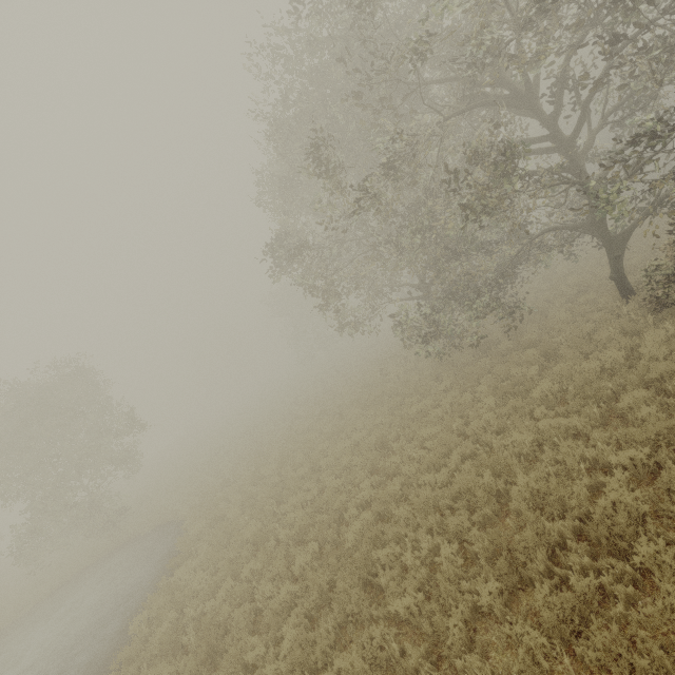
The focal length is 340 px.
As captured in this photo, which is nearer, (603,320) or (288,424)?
(603,320)

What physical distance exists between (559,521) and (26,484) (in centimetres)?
2579

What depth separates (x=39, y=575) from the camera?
825 inches

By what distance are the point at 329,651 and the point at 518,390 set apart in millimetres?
8394

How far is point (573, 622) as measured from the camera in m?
4.42

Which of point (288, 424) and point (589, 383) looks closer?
point (589, 383)

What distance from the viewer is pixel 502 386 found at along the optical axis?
10.5 m

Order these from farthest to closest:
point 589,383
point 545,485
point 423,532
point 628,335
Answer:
point 628,335
point 589,383
point 423,532
point 545,485

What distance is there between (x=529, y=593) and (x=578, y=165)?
12.4 m

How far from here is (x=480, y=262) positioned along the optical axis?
14109 mm

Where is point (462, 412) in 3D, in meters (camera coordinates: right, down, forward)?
(4.11, 2.48, 11.09)

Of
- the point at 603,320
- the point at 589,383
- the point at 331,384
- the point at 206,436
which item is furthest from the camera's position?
the point at 206,436

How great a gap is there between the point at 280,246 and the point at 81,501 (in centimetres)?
1731

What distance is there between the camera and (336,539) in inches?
344

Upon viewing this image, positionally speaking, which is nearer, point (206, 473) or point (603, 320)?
point (603, 320)

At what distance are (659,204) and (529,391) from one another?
7302mm

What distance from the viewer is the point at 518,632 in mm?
4281

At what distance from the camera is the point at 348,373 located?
2773 centimetres

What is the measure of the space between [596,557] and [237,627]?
7.41 metres

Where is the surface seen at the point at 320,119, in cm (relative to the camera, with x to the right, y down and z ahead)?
(-89, -1113, 1725)

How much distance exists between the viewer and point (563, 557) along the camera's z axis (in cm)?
506
